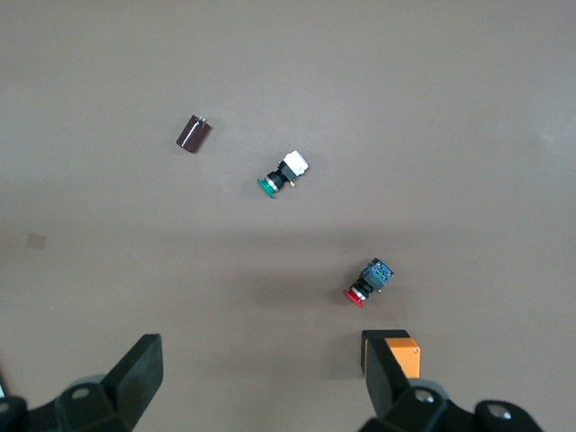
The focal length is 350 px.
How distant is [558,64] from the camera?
0.537m

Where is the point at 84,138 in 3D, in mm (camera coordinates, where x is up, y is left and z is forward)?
(126, 328, 550)

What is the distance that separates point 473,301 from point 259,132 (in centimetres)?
45.3

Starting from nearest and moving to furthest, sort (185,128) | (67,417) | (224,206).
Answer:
1. (67,417)
2. (185,128)
3. (224,206)

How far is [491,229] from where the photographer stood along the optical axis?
569 millimetres

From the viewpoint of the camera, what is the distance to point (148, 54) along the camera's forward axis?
1.754ft

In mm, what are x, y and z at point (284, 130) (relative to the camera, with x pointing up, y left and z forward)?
(138, 9, 549)

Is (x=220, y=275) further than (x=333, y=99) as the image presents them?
Yes

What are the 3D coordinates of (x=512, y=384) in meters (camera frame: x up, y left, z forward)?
(-0.292, -0.388, 0.602)

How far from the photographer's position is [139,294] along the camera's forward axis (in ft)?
1.910

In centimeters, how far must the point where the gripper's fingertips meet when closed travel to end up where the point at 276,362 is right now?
47.3

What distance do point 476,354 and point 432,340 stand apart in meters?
0.082

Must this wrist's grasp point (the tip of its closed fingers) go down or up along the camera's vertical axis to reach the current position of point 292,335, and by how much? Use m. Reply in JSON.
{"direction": "down", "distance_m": 0.141}

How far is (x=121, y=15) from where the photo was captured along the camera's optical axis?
52.8cm

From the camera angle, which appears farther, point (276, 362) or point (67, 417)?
point (276, 362)

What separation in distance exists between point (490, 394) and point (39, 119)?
0.884 m

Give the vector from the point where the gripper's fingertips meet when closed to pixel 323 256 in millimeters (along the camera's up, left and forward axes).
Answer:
(-5, -66, 411)

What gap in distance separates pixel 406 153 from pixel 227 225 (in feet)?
1.017

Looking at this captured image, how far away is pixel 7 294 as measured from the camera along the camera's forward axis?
1.908 ft

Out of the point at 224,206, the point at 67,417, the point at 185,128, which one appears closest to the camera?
the point at 67,417

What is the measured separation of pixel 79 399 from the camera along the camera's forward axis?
0.108 m

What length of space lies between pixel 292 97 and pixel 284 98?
0.011 meters

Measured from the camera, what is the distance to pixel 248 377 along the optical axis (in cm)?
60.0

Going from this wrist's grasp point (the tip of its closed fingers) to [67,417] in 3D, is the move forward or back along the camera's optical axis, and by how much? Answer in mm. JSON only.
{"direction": "back", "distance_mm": 66}

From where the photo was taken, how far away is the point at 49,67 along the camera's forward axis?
0.537 metres

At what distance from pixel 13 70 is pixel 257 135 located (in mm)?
392
